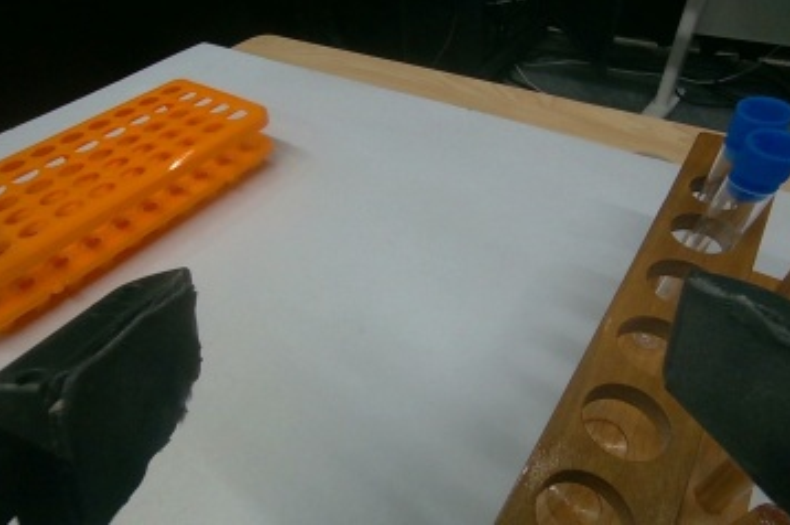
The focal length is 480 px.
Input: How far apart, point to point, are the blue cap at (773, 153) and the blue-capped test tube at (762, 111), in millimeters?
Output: 24 millimeters
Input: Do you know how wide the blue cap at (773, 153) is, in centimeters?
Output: 1.6 centimeters
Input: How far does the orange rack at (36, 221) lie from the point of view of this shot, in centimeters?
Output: 28.9 centimeters
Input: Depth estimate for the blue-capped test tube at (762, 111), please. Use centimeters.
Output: 16.2 centimeters
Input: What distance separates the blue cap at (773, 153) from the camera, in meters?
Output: 0.147 meters
